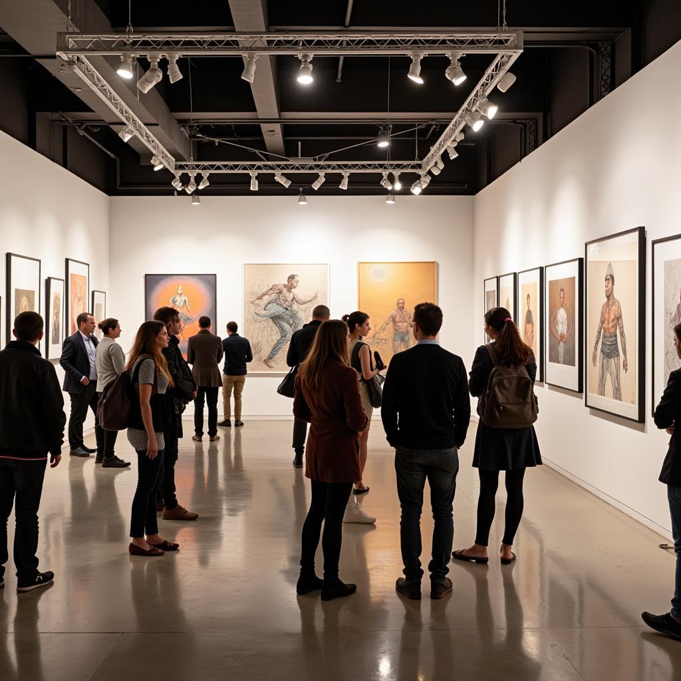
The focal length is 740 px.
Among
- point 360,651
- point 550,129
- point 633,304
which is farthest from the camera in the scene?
point 550,129

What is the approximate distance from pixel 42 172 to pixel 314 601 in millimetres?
7233

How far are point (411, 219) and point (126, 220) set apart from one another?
498cm

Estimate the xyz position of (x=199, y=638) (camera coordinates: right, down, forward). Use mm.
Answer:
(-720, 1526, 3799)

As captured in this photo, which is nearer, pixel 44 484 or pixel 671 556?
pixel 671 556

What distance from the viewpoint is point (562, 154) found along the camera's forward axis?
8.07m

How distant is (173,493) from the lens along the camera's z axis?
6238mm

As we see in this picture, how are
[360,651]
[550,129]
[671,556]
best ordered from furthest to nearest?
[550,129]
[671,556]
[360,651]

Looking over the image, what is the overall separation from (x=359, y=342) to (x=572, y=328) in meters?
2.67

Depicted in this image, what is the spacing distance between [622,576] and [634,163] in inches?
135

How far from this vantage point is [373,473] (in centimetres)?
808

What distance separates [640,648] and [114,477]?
18.9 ft

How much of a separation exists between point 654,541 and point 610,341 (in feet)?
6.03

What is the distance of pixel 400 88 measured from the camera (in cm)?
974

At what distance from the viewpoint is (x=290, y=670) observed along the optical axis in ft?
11.3

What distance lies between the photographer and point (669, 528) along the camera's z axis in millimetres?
5508

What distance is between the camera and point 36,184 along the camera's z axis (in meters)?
9.23

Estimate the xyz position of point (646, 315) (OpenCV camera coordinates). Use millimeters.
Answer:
(2438, -199, 5922)

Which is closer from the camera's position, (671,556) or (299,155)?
(671,556)

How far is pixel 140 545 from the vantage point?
518 cm

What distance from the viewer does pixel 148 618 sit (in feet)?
13.3

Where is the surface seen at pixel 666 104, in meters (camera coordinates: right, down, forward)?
(2.50, -1.81, 5.69)

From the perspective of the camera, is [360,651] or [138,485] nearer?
[360,651]
